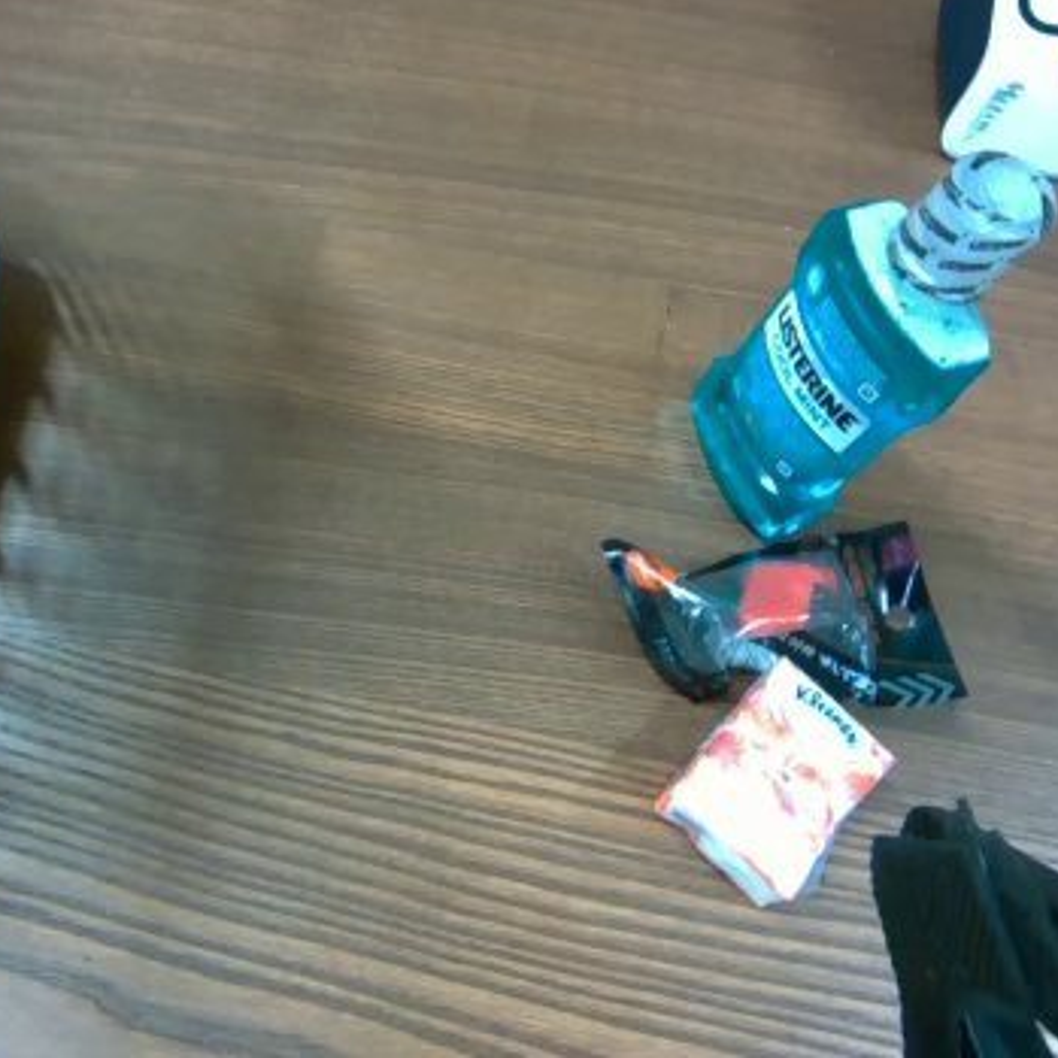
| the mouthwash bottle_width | 7 centimetres |
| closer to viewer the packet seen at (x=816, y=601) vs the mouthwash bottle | the mouthwash bottle |
